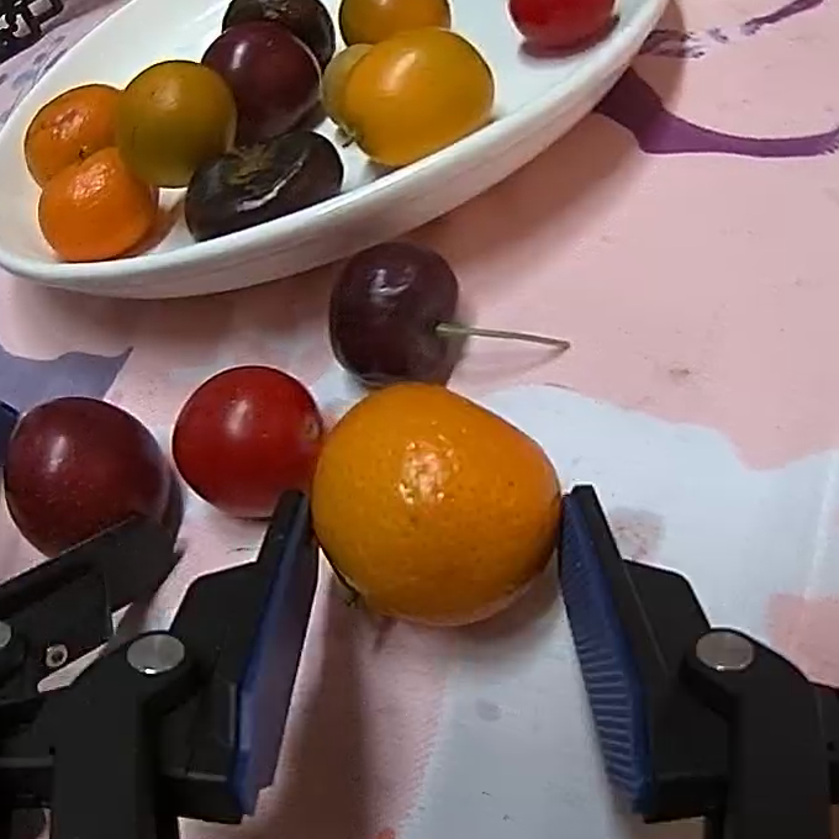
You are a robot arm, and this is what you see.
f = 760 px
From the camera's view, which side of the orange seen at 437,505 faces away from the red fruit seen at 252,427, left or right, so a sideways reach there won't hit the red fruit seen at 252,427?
right
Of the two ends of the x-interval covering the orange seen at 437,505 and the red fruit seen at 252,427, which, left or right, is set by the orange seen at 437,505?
right
